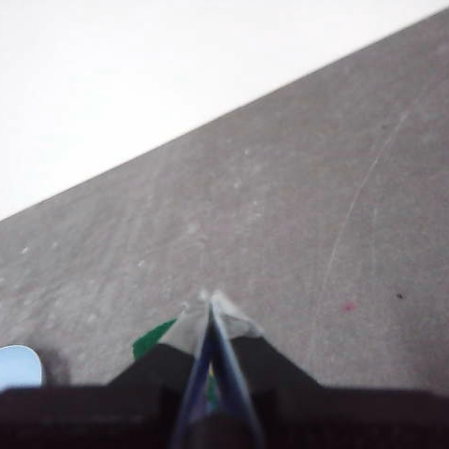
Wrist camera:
(1) What's the horizontal offset of the light-blue round plate at (x=7, y=367) from the tool tip in this view?
Solution: Left: 0.218 meters.
(2) What's the along-axis gap between the gripper tips and the light-blue round plate at (x=7, y=367)?
Solution: 0.254 meters.
(3) My hand camera: how far up or down to the light-blue round plate at (x=7, y=367) from my aim?
Solution: Down: 0.237 meters.
